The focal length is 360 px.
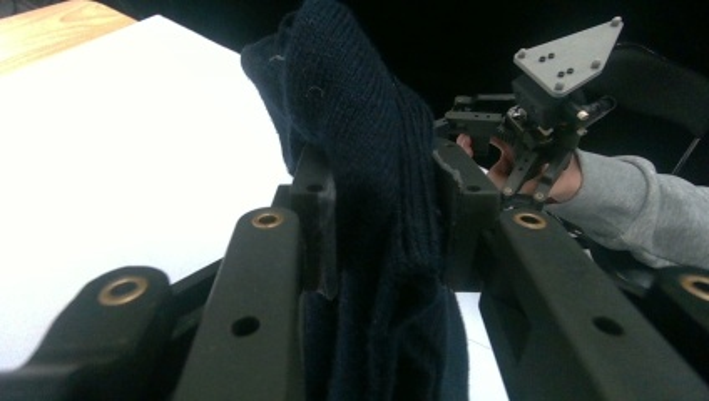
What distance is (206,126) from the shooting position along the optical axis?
35.3 cm

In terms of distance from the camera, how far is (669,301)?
61 mm

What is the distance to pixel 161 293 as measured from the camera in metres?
0.06

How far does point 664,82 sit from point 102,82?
134.7 centimetres

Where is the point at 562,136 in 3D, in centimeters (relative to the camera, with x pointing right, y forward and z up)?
(16.2, 27.8, 4.9)

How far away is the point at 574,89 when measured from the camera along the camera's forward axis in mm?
241

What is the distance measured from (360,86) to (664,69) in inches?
51.93

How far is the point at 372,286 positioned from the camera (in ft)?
0.30

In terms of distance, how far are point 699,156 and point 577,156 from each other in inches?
45.27

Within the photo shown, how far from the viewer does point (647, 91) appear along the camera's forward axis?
41.24 inches

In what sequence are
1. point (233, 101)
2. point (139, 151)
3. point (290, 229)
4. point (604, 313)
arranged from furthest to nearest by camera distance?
point (233, 101)
point (139, 151)
point (290, 229)
point (604, 313)

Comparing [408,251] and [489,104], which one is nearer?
[408,251]

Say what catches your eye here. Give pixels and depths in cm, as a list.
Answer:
- garment (368, 167): 8.8 cm

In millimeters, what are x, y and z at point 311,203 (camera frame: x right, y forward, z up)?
(-10, 85, -1)

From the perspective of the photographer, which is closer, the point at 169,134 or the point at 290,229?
the point at 290,229

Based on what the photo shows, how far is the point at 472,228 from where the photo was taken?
0.09 metres

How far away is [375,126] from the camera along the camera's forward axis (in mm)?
92

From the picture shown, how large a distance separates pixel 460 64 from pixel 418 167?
43.71 inches
